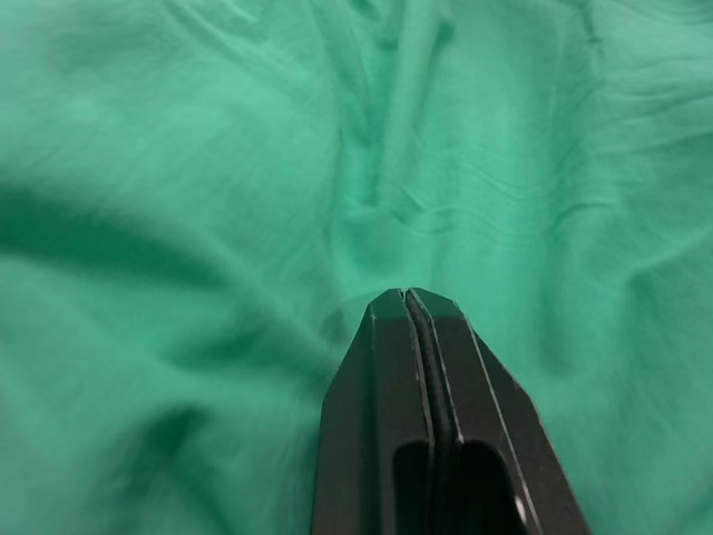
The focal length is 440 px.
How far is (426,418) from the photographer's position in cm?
6.0

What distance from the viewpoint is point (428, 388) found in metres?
0.07

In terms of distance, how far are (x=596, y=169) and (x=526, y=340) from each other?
49 millimetres

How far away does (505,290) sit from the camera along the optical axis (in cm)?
10.1

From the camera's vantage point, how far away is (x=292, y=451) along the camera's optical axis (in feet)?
0.23

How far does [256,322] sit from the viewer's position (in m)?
0.08

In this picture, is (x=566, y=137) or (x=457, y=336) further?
(x=566, y=137)

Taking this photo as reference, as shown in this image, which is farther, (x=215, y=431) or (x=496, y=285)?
(x=496, y=285)

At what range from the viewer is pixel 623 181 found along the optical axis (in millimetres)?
110

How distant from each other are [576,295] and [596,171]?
0.115 ft

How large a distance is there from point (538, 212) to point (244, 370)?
7.9 cm

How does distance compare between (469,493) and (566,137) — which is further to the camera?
(566,137)

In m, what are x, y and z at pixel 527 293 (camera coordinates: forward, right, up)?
(0.100, 0.039, -0.006)

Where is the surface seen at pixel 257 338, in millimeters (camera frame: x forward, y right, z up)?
(82, -18, -13)

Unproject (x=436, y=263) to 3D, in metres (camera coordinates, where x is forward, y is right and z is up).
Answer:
(0.105, 0.019, 0.001)

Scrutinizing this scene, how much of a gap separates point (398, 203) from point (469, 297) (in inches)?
1.19

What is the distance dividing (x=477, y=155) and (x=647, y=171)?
0.141ft

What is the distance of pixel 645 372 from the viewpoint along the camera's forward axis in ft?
0.30

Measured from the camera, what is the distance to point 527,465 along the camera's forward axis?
5.6 cm

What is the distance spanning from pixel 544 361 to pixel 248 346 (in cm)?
6.1

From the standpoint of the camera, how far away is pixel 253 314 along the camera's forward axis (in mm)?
84
